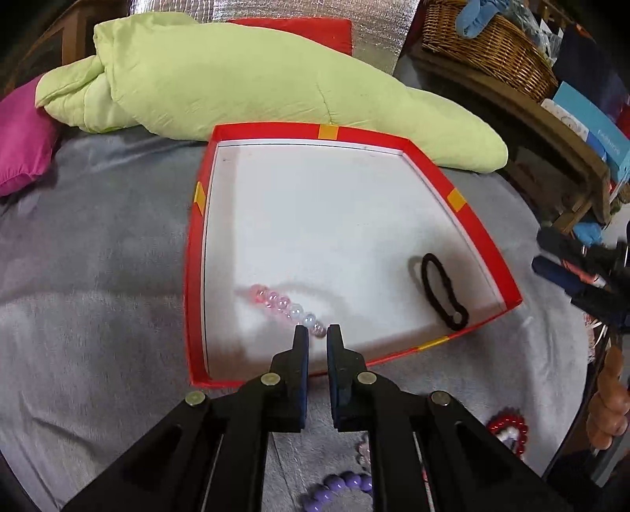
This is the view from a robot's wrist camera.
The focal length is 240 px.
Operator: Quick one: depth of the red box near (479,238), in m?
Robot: 0.207 m from the camera.
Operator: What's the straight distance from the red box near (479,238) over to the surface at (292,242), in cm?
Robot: That's roughly 19.0 cm.
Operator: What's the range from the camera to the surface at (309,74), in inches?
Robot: Roughly 8.7 in.
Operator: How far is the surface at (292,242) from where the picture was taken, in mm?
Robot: Depth: 179 mm.
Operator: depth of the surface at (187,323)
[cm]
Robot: Looks like 11.2 cm.
